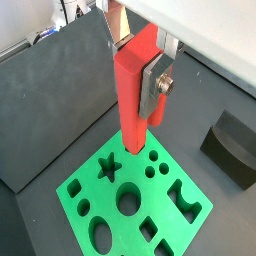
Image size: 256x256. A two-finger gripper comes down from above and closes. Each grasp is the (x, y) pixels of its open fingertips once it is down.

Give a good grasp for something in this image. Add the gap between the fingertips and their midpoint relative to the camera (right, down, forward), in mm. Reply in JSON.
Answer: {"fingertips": [[205, 144], [220, 127]], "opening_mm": 57, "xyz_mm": [209, 11, 368]}

